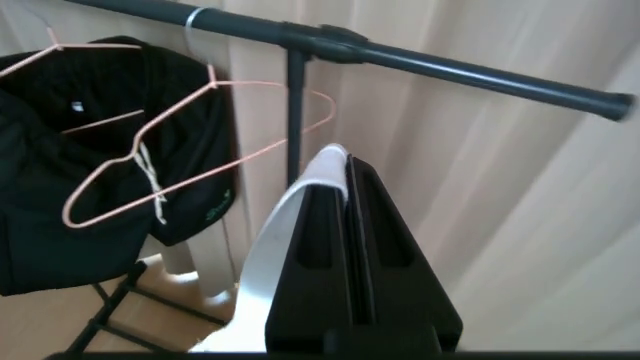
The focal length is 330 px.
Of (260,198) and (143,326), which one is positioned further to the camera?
(143,326)

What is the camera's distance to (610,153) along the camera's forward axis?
1.722 feet

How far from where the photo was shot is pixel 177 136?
66.2cm

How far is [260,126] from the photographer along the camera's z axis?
73.9cm

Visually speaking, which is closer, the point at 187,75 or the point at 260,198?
the point at 187,75

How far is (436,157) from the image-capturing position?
657 mm

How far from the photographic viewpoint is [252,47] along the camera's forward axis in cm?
60.4

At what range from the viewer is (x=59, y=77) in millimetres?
526

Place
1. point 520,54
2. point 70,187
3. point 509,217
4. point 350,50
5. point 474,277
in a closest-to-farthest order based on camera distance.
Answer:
point 350,50
point 520,54
point 70,187
point 509,217
point 474,277

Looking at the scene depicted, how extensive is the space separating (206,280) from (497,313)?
40.31 inches

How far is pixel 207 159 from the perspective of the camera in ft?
2.360

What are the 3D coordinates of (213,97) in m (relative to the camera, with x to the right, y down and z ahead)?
(-0.214, -0.171, 0.666)

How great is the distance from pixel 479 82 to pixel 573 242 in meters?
0.592

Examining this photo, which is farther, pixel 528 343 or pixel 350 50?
pixel 528 343

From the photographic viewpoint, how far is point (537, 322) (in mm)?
918

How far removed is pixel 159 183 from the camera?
0.672 m

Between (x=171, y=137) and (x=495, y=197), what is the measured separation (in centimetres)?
67.5

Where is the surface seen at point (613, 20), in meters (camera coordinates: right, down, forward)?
(0.372, -0.201, 0.404)

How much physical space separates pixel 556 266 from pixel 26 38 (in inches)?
53.31

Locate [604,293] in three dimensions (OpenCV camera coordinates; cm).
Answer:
(67.3, 26.5, 75.3)

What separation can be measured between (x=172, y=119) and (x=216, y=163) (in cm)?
14.6

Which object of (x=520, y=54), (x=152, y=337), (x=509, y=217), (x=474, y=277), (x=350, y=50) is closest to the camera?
(x=350, y=50)

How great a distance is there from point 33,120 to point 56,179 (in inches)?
4.25
